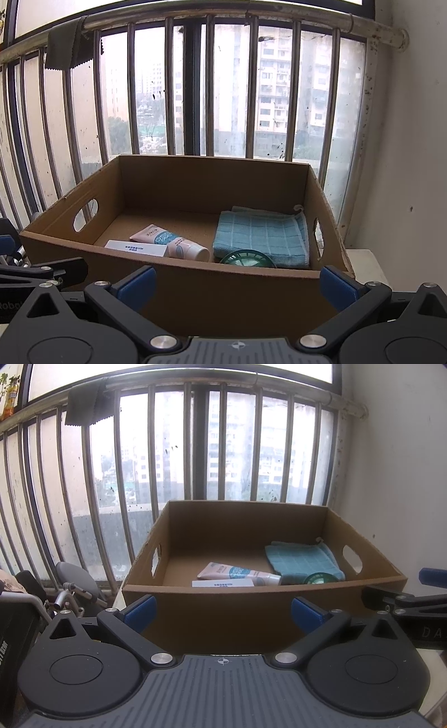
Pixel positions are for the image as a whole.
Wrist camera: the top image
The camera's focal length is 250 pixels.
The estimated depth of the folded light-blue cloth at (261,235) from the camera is 42.2 centimeters.
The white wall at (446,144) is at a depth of 41.2 centimeters.
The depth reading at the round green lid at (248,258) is 33.5 centimeters.
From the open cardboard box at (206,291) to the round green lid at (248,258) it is 13.9 centimeters.
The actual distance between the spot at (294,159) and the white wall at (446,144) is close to 46.7 centimeters.
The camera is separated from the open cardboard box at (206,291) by 20.5 centimeters.
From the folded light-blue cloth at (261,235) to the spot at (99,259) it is 27.9 centimeters.
